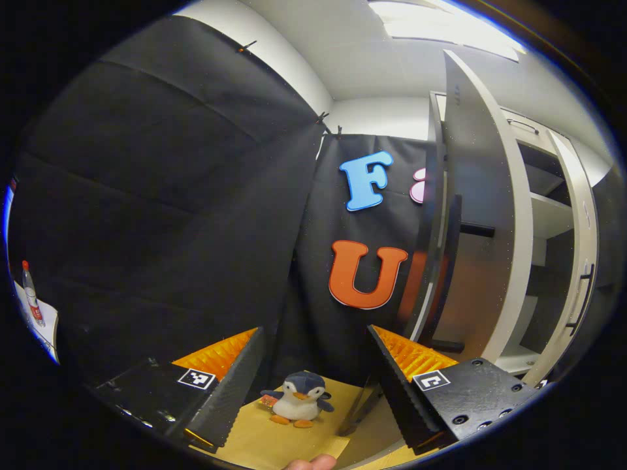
What is the distance between the camera and the spot at pixel 319,149 in m? Answer in JSON. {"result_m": 1.110}
Say the depth of the spot at pixel 386,266. Use m. Answer in JSON. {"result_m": 0.820}
How far from the camera would you say the spot at pixel 359,123 is in m? Answer in JSON. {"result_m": 1.698}
How much distance separates the camera from the spot at pixel 177,244 in m? Answer in JSON. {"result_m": 0.519}
